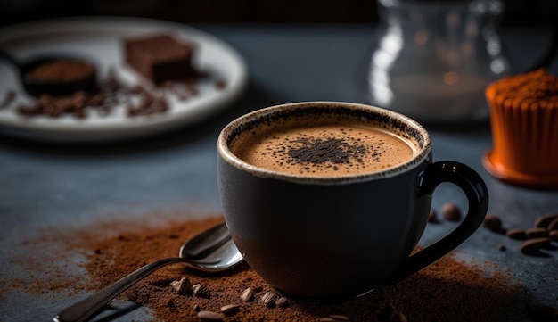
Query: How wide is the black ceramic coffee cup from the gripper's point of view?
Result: 105 millimetres
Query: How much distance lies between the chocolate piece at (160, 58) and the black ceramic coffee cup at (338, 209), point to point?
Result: 344 millimetres
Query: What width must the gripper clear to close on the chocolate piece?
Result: 35 millimetres
